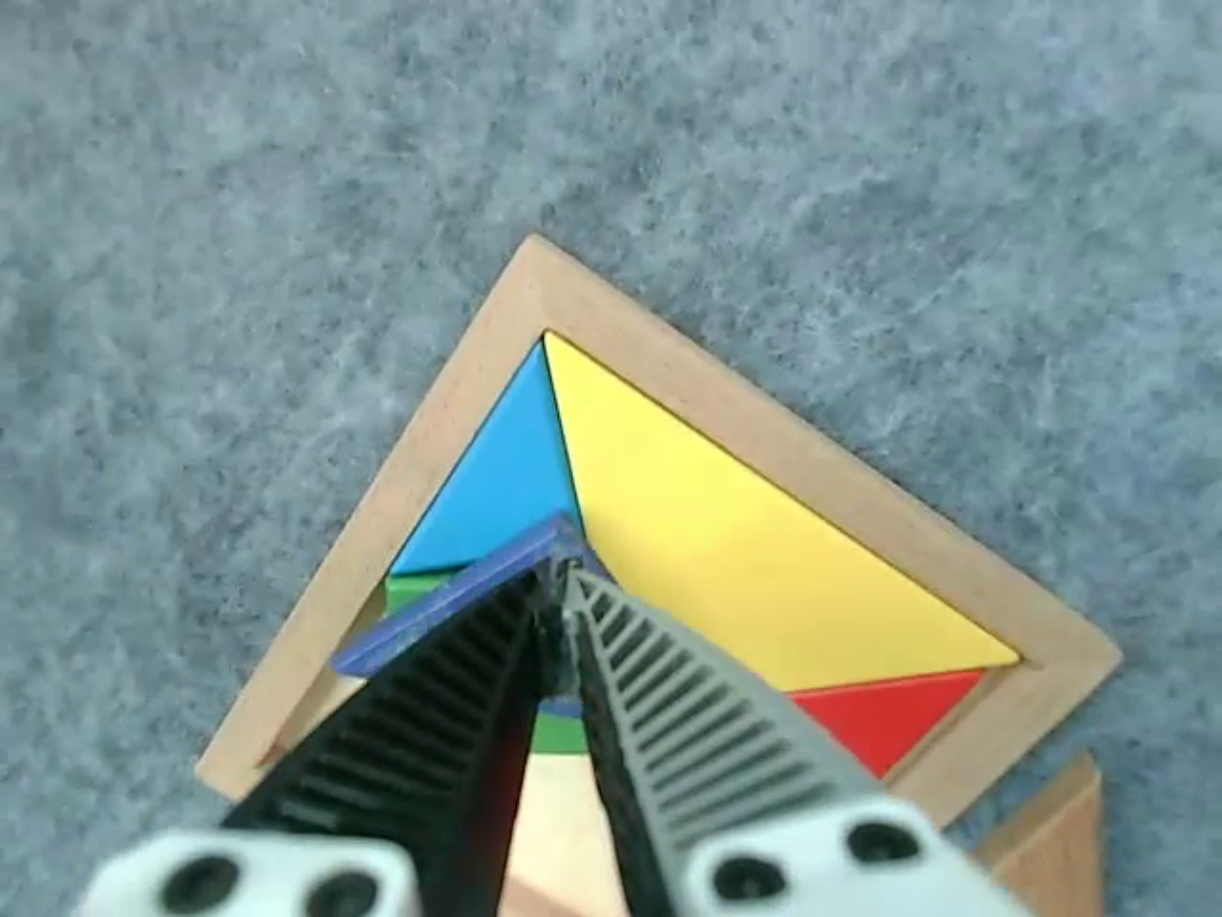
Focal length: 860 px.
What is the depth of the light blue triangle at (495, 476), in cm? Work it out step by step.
True size ≈ 1.8 cm
Edges: (462, 455), (556, 517)
Size in the image = sqrt((556 - 462)^2 + (517 - 455)^2) = 113 px
Distance from the camera = focal length * true size / size in the image = 860 * 1.8 / 113 = 13.7 cm
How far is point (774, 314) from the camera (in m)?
0.137
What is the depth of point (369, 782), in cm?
8.6
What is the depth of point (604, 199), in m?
0.133
